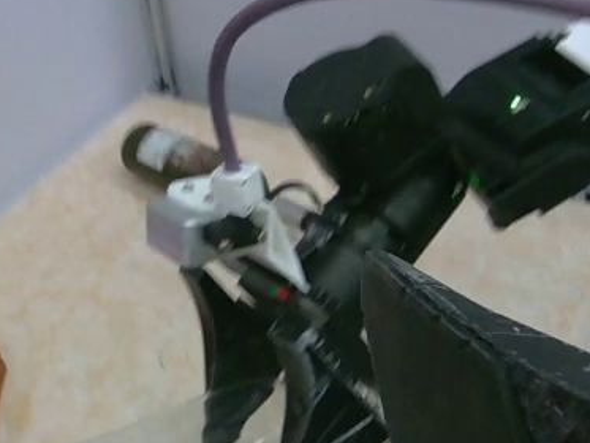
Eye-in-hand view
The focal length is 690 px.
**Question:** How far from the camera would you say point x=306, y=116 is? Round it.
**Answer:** Around 0.34 meters.

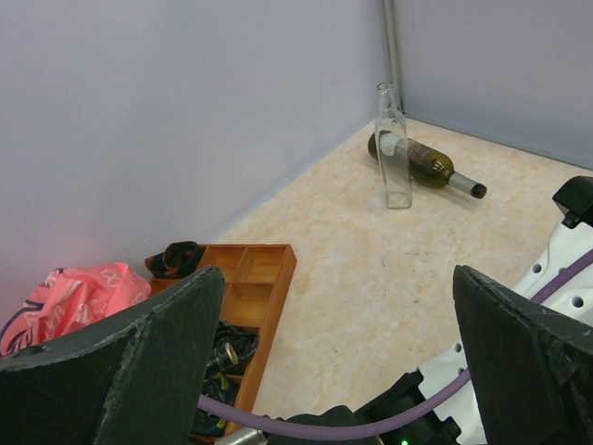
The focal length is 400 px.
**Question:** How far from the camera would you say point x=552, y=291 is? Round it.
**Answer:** Around 0.25 meters.

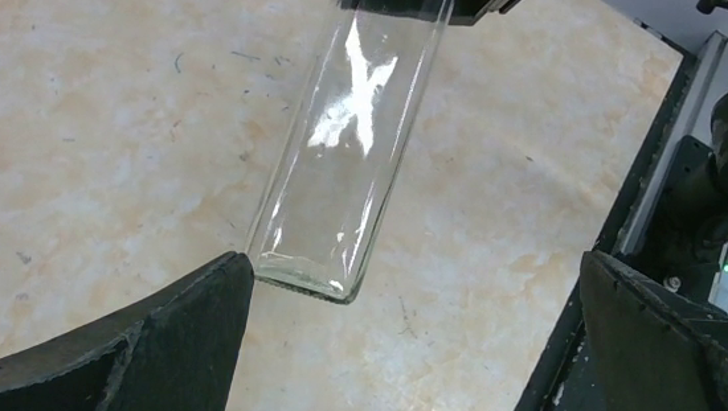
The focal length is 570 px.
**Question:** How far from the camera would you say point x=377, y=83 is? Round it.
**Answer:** Around 0.27 meters.

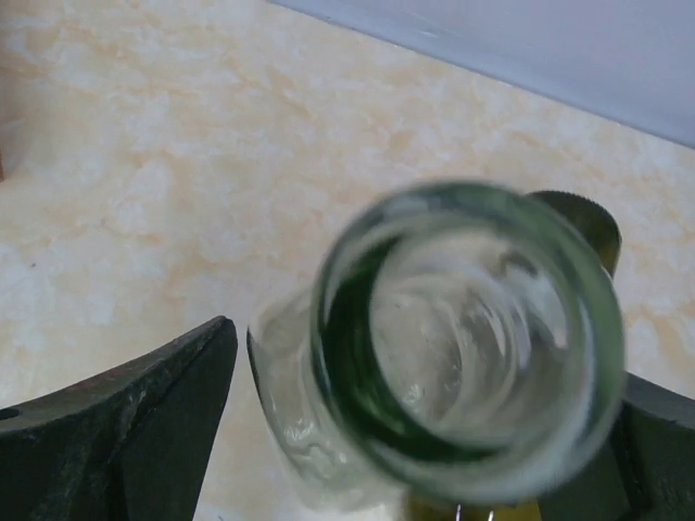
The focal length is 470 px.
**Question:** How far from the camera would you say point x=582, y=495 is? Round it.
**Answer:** Around 0.09 meters.

